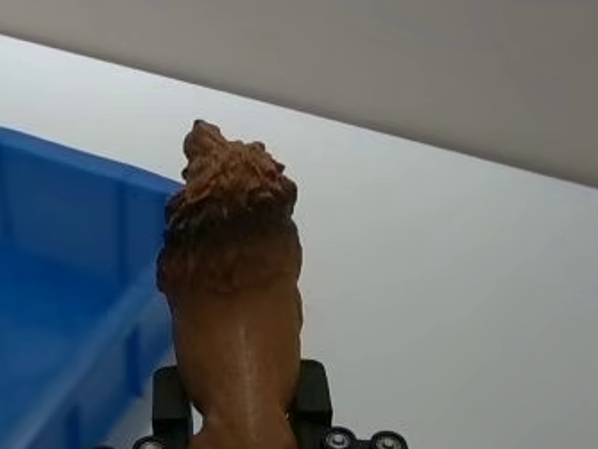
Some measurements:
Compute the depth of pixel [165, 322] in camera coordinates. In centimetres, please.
Pixel [165, 322] appears at a camera distance of 32.5 centimetres.
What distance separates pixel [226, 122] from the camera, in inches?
The distance between the lens and pixel [226, 122] is 21.0 inches.
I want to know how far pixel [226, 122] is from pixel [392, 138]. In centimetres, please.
Between pixel [226, 122] and pixel [392, 138], the distance is 12.7 centimetres.
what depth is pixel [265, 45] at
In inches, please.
Measured from the camera, pixel [265, 45] is 21.7 inches away.
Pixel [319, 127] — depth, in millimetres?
Measured from the camera, pixel [319, 127] is 544 millimetres away.
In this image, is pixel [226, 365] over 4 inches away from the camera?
Yes
